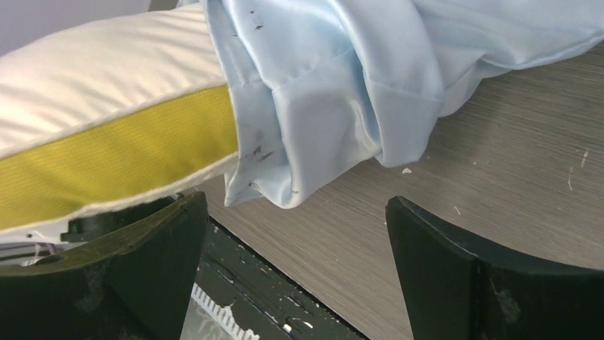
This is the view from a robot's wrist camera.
<question>Stitching this image onto the right end of a panorama, would the pillow at pixel column 99, row 74 sit nearer the stitch line than the far edge?
1. no
2. yes</question>
<answer>2.</answer>
<question>If the photo were rotated a quarter turn clockwise, would the pillow at pixel column 99, row 74 end up nearer the bottom or top?
1. bottom
2. top</question>
<answer>2.</answer>
